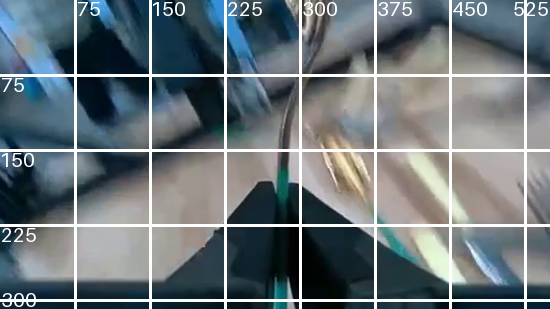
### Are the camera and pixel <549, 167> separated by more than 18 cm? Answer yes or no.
Yes.

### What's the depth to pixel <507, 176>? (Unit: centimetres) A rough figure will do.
37

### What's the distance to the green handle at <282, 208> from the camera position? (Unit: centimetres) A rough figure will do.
9

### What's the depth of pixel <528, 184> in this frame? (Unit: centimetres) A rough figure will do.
35

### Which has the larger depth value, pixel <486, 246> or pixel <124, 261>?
pixel <124, 261>

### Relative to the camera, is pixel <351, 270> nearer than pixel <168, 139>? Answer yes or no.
Yes.

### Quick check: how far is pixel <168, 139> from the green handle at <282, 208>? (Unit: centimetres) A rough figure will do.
58

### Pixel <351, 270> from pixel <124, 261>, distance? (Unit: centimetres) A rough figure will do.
47

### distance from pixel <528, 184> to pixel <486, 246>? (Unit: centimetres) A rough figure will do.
8

